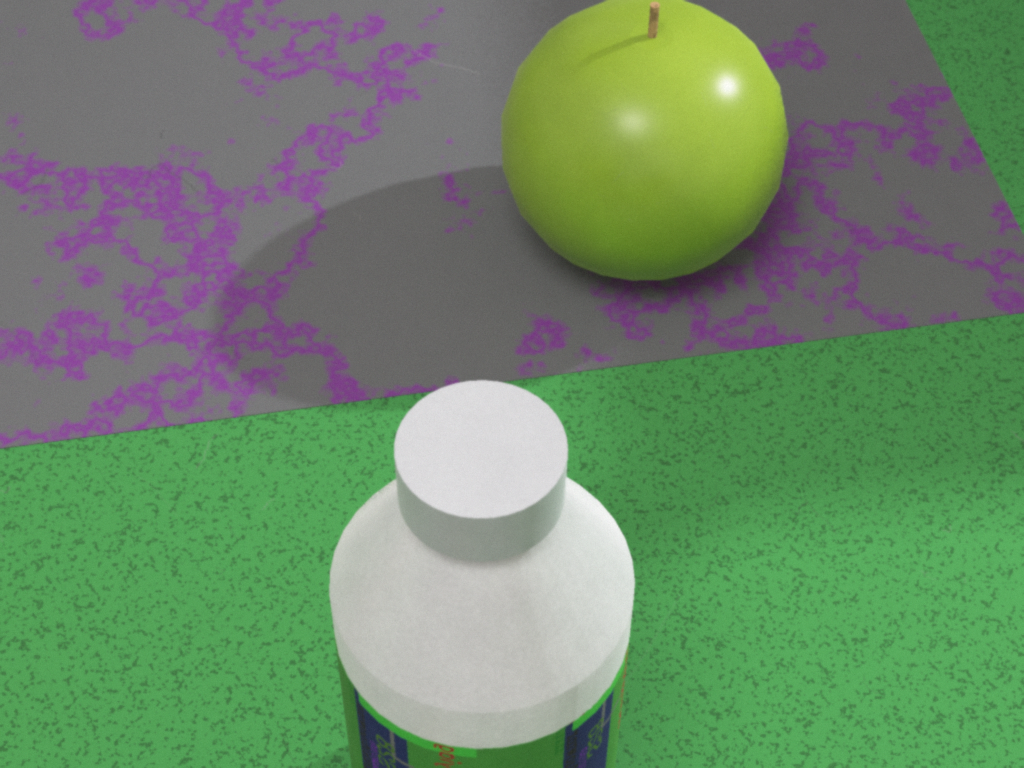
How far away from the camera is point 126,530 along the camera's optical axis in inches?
18.04

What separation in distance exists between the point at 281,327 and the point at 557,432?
0.21 m

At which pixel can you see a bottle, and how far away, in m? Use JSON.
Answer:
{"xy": [482, 596], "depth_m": 0.313}

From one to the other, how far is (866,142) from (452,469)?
290mm

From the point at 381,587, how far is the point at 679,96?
19.1 cm

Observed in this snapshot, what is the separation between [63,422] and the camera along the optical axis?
480mm

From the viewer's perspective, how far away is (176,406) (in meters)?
0.48

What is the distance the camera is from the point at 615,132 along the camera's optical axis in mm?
461

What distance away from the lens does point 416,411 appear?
31.3 centimetres

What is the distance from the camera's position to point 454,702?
0.32 meters

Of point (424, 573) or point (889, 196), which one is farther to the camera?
point (889, 196)

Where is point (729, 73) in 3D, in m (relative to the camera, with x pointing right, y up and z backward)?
(0.057, 0.082, -0.469)

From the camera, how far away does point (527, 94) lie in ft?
1.57

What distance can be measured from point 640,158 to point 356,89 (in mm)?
139

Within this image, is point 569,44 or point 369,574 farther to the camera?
point 569,44

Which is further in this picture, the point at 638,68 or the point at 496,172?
the point at 496,172

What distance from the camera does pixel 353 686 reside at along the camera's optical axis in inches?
13.38

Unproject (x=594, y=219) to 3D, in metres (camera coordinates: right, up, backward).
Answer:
(0.022, 0.044, -0.472)
